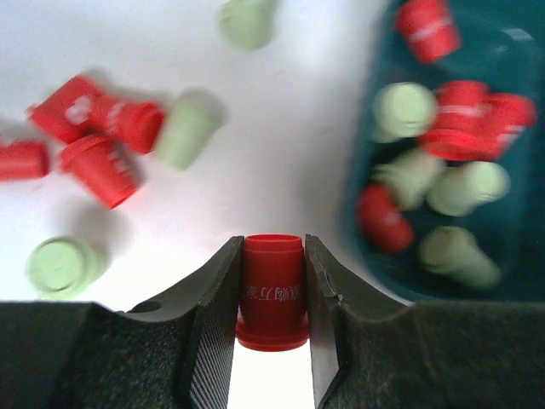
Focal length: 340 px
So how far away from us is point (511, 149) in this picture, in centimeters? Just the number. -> 25.8
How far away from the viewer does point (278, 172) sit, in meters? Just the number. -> 0.242
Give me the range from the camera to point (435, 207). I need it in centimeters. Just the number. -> 24.3
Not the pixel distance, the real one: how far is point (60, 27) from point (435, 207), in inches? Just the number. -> 12.0
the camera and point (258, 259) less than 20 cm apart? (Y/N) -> Y.
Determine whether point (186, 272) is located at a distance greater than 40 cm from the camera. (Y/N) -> N.
